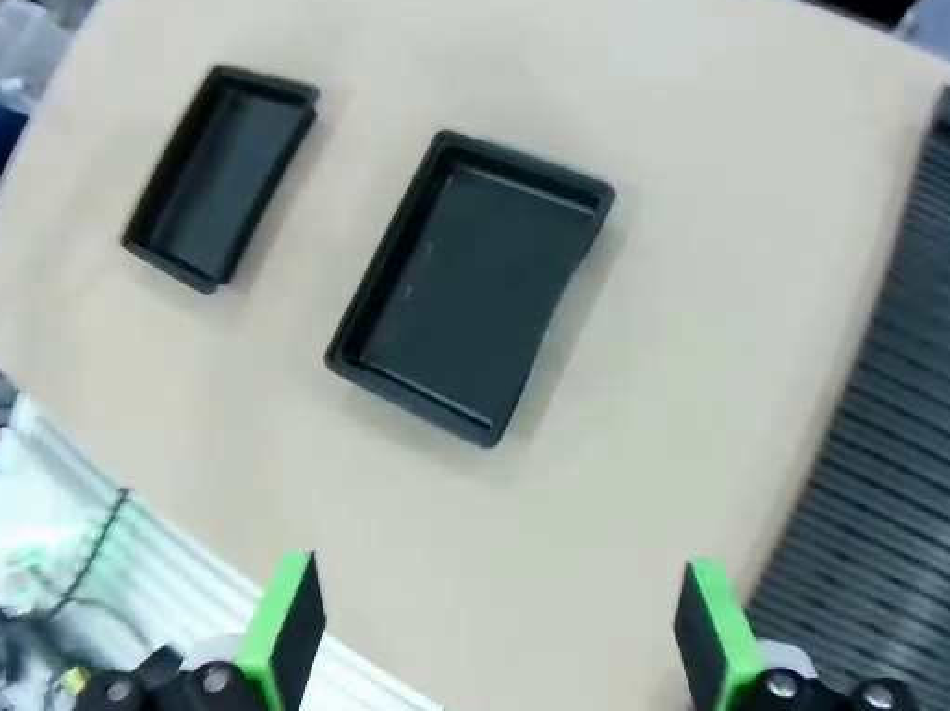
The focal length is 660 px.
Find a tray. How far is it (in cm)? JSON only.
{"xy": [492, 231], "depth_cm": 46.2}
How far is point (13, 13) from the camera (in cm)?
131.2
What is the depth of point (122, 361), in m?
0.55
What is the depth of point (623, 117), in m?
0.45
